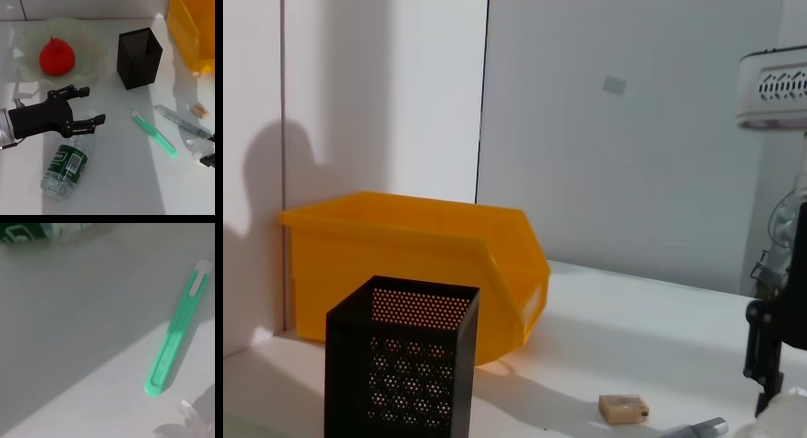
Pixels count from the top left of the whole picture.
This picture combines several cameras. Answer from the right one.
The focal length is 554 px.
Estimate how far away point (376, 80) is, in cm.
61.0
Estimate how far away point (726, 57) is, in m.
0.748
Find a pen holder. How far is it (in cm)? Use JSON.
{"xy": [401, 366], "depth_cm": 29.7}
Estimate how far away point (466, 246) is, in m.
0.435
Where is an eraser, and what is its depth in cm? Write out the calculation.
Location: (624, 407)
Edge pixels: (599, 409), (648, 409)
Size in pixels = 648 - 599 = 49 px
Actual size ≈ 3.6 cm
Distance = focal length · actual size / size in pixels = 554 · 3.6 / 49 = 40.7 cm
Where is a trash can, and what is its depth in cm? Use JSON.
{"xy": [416, 265], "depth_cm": 45.4}
